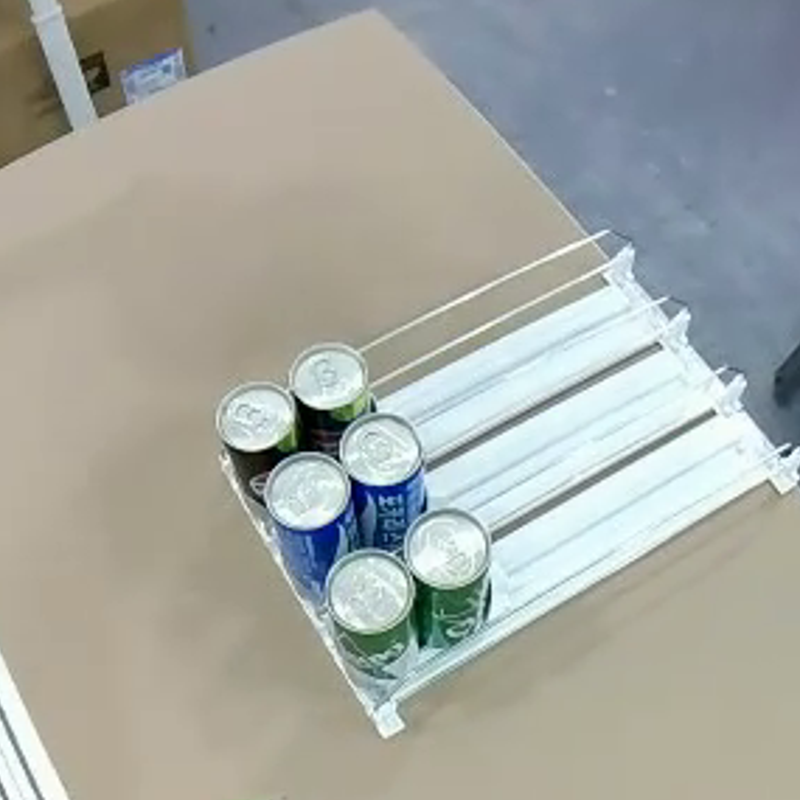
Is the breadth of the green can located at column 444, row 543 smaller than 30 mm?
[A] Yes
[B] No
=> B
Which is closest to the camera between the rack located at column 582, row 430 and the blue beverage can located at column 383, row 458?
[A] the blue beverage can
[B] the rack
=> A
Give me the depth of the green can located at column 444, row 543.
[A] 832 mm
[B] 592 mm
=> B
